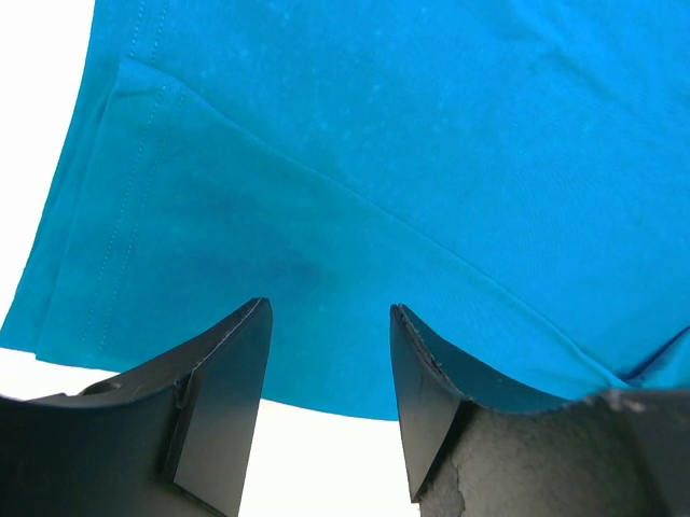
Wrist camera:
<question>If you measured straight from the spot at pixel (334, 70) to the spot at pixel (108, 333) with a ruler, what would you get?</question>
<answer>14.7 centimeters.</answer>
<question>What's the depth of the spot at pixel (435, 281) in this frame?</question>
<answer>23.7 centimeters.</answer>
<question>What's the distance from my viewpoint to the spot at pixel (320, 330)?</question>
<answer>21.7 centimeters.</answer>
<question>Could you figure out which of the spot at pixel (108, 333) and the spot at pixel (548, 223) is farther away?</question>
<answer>The spot at pixel (548, 223).</answer>
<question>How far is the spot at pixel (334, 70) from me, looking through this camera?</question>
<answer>18.2 centimeters.</answer>
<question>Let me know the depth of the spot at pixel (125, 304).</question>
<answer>17.5 centimeters.</answer>
